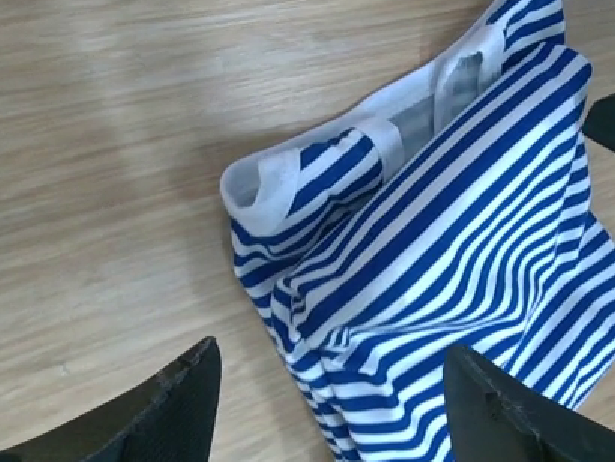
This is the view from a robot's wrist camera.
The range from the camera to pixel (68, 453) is 7.8 centimeters.
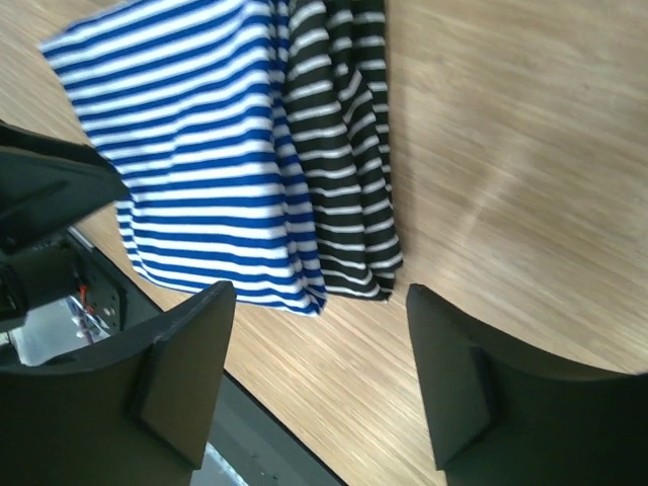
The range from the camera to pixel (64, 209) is 23.7 centimeters.
